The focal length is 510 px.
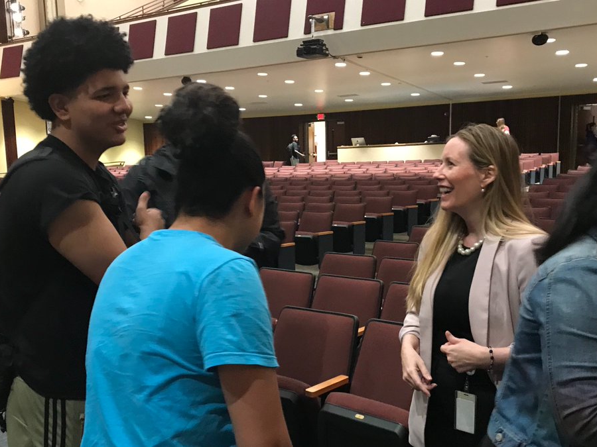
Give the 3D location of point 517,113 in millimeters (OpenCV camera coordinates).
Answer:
(7564, -3796, 17331)

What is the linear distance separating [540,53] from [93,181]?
10.3 meters

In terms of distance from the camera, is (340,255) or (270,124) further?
(270,124)

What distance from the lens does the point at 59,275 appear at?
3.70ft

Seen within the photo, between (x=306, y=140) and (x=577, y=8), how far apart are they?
1518 cm

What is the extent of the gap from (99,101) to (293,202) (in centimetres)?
585

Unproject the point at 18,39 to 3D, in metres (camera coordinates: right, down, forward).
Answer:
(-7.57, -5.00, 14.05)

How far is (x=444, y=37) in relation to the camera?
8.34 metres

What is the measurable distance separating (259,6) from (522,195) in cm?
934

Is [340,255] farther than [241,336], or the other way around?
[340,255]

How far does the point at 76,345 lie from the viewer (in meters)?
1.14

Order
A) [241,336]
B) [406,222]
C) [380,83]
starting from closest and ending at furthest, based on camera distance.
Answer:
[241,336]
[406,222]
[380,83]

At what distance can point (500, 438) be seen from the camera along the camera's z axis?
1.05 metres

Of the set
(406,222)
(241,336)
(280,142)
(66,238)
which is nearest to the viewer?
(241,336)

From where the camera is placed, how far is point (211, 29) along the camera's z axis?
10515 mm

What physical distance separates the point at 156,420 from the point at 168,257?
24 centimetres

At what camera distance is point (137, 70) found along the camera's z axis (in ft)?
38.9

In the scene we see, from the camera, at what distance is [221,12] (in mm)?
10359

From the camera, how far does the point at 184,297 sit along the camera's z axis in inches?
28.5

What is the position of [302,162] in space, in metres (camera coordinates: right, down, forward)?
(0.20, -2.66, 22.22)

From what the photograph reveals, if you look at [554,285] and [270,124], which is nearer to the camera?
[554,285]

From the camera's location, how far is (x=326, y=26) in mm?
9082

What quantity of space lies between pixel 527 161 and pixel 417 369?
399 inches
